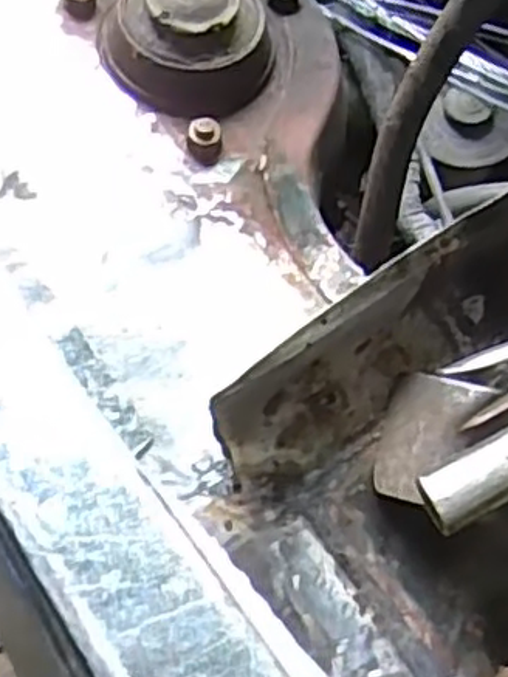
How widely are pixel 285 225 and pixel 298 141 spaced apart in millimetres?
41

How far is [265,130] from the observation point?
0.411m

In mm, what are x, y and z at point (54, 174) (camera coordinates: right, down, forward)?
(-88, -73, 407)

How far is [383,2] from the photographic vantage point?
0.471 m

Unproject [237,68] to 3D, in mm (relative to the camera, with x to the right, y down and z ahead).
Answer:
(-7, -119, 402)

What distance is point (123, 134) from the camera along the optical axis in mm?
407

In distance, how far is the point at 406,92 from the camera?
14.56 inches

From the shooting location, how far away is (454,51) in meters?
0.362

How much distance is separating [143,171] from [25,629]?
189mm

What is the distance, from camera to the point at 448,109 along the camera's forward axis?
1.538 ft

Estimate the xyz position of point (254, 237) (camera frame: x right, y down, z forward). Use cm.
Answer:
(0.0, -4.3, 39.4)

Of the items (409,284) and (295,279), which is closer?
(409,284)

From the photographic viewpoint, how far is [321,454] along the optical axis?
1.202ft

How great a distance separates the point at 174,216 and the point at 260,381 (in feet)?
0.302

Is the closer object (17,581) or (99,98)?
(17,581)

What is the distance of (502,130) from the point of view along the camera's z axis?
0.471 meters

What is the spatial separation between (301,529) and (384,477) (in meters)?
0.038

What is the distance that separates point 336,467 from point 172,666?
117 mm

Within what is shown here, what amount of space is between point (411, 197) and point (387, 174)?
2.24 inches

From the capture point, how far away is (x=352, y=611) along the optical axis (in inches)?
14.48

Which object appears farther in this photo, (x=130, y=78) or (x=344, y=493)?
(x=130, y=78)
